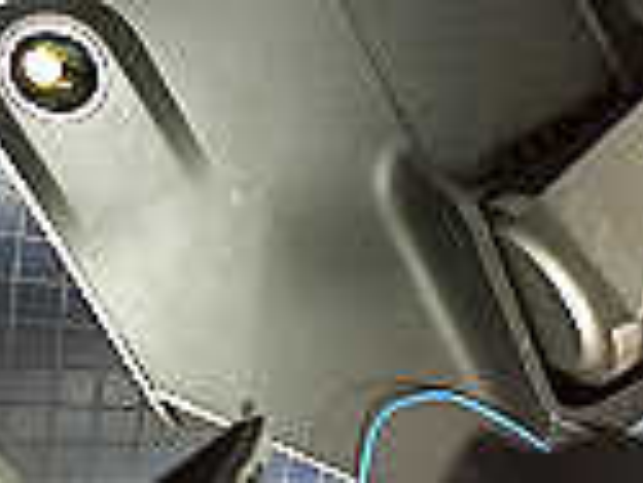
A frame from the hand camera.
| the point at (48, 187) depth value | 11.0 inches |
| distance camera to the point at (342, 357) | 12.3 inches |
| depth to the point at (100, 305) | 11.6 inches |
